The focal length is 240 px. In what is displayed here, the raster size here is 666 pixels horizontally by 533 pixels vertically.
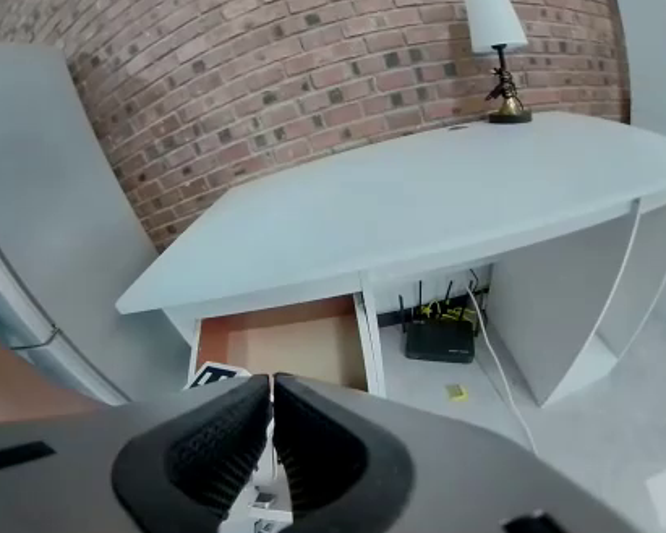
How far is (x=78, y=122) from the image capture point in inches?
16.67

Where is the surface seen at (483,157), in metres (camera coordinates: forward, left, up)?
(0.436, -0.304, 0.203)

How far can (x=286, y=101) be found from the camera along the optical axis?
61.3 cm

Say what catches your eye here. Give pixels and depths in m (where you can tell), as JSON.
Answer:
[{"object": "lamp", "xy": [496, 44]}, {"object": "white desk", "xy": [438, 196], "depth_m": 0.363}, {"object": "black router", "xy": [441, 341], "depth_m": 0.938}, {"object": "wooden drawer", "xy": [281, 344], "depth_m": 0.465}]

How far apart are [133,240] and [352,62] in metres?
0.913

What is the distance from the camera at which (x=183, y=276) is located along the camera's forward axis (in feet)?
1.015

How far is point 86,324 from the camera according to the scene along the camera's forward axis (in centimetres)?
43.4

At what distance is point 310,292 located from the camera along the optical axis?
12.22 inches

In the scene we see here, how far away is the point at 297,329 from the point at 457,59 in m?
0.885

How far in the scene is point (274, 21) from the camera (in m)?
0.478

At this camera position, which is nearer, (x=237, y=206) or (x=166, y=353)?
(x=237, y=206)

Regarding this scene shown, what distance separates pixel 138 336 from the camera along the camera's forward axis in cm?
61.6

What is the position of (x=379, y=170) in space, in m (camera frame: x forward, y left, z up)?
(0.502, -0.105, 0.200)

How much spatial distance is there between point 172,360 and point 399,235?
89.2cm

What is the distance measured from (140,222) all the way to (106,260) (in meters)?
0.230

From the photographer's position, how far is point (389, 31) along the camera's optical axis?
0.531 metres

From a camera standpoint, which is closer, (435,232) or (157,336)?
(435,232)
